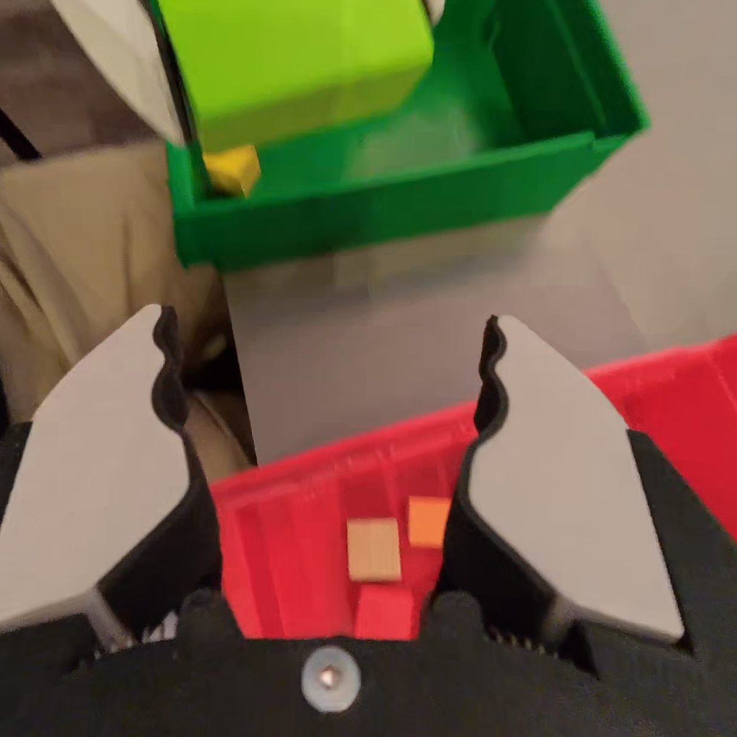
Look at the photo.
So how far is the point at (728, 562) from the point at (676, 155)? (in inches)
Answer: about 17.3 in
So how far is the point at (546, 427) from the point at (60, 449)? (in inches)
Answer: about 3.3 in
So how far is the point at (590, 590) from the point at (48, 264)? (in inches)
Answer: about 15.8 in
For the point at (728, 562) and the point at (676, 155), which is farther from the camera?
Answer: the point at (676, 155)
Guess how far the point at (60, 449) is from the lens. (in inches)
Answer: about 3.0 in
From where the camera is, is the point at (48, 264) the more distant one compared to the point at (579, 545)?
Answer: yes
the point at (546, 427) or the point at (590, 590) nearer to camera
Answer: the point at (590, 590)
